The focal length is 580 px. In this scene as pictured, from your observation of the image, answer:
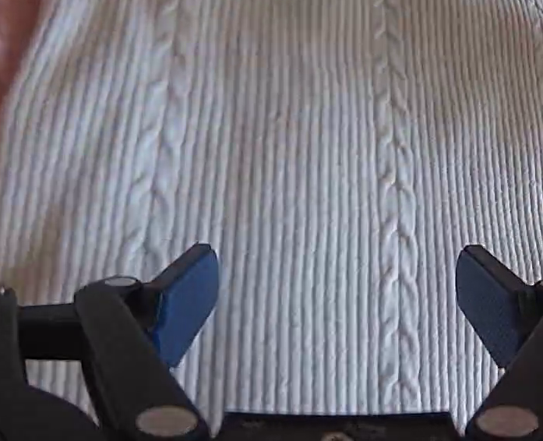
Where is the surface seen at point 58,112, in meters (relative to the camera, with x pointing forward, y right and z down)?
(0.192, -0.075, -0.035)

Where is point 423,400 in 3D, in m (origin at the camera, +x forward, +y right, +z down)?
(0.209, 0.055, 0.070)

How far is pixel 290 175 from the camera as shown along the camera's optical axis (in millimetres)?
221

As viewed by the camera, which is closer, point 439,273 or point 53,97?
point 53,97

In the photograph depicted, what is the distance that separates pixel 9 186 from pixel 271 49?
122mm

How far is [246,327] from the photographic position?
19.6 centimetres

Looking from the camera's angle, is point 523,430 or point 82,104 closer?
point 523,430

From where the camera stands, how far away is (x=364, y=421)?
66mm

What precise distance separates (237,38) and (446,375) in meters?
0.161

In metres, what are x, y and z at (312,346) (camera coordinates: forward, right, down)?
(0.201, 0.014, 0.044)

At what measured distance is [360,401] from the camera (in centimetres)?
20.1

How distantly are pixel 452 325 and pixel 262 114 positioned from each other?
113mm

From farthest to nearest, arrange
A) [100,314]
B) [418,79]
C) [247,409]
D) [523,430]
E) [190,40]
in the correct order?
[418,79], [190,40], [247,409], [100,314], [523,430]

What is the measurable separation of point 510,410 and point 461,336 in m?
0.168

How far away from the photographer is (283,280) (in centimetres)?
20.6

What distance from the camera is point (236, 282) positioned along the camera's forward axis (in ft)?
0.660

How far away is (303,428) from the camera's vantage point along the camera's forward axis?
0.066m

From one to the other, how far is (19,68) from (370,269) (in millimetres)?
150

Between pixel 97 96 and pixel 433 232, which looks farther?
pixel 433 232

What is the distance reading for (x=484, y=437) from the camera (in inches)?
2.36

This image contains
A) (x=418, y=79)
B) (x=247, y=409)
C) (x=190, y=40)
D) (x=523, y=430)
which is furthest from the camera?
(x=418, y=79)

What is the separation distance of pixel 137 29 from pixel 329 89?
0.083 metres

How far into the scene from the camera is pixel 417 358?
8.44 inches
